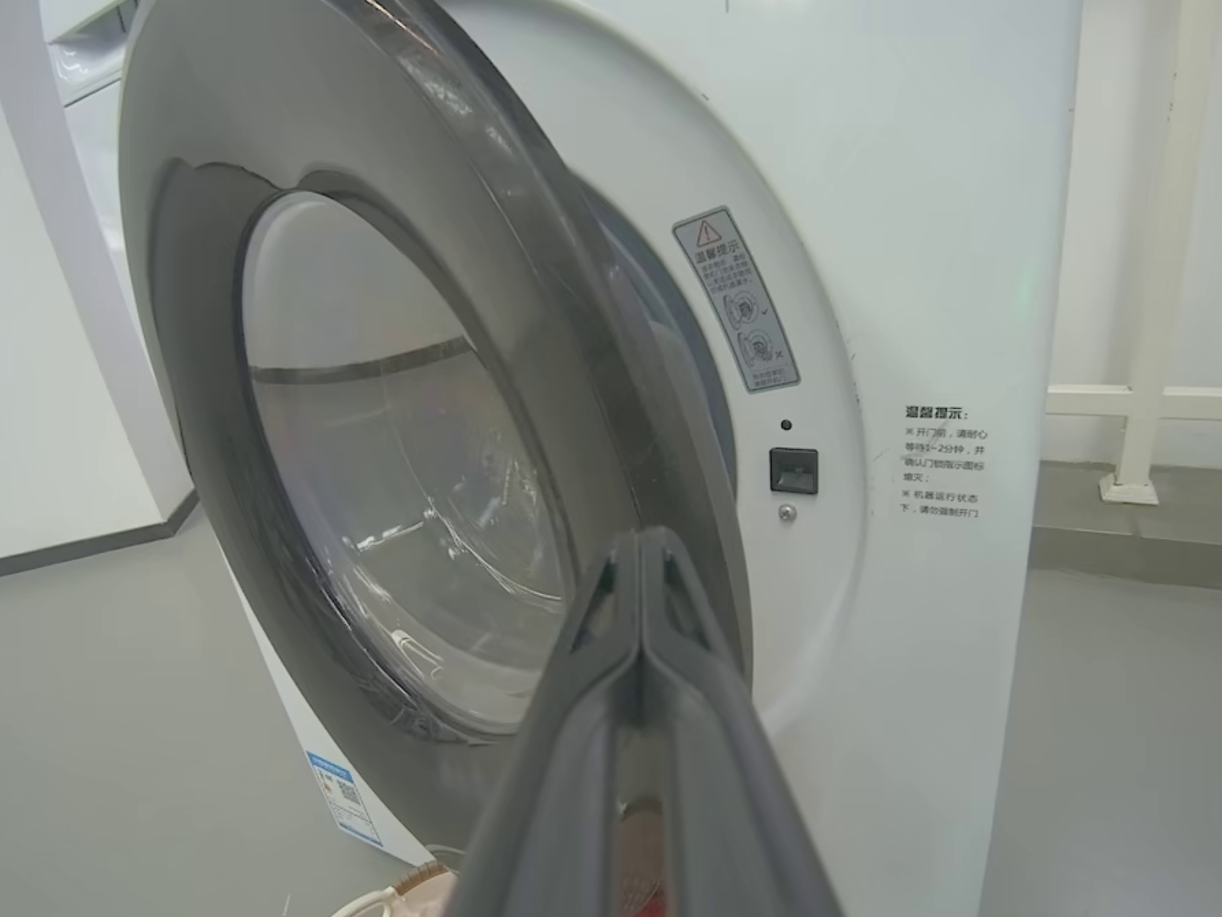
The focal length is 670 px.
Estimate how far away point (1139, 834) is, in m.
0.645
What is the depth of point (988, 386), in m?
0.258
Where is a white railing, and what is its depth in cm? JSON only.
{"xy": [1146, 401], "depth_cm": 105.4}
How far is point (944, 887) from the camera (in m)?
0.361
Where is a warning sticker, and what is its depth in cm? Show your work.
Location: (708, 237)
Edges: (699, 215), (779, 386)
Apparent size = sqrt((779 - 699)^2 + (386 - 215)^2) = 189 px
Real size: about 8.7 cm
Depth = focal length * real size / apparent size = 670 * 8.7 / 189 = 30.8 cm
